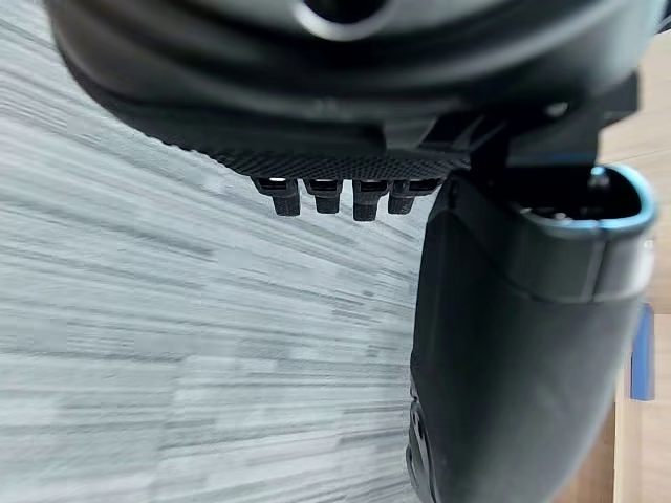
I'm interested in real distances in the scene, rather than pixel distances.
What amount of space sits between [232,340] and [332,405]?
0.338 m

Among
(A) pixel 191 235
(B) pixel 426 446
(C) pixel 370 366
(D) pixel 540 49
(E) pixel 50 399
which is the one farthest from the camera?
(C) pixel 370 366

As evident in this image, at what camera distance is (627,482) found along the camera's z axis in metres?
0.887

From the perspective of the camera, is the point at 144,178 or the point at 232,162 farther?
the point at 144,178

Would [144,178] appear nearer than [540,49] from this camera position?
No

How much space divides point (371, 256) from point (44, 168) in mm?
708

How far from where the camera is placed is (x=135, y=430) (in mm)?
522

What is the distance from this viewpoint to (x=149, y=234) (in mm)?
546

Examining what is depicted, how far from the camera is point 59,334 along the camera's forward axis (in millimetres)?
462

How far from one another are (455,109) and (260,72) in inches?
1.11

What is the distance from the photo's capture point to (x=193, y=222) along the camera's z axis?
595mm

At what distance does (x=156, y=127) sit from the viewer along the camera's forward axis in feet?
0.175

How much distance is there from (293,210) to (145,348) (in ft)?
1.708

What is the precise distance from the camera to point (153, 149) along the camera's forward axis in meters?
0.554

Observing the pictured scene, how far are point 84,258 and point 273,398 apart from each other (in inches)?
17.66

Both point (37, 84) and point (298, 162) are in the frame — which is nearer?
point (298, 162)

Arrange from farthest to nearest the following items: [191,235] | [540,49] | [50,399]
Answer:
[191,235] → [50,399] → [540,49]

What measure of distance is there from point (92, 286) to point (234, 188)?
0.992ft

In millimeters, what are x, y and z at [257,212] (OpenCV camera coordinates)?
(-202, -120, 687)

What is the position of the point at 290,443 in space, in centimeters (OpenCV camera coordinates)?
(-13.6, 41.5, 73.0)

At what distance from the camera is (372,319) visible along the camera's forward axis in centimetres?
92.1

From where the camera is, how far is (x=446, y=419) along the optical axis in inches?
2.25

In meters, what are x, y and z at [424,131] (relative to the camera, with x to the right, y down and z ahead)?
(0.012, -0.022, 0.051)
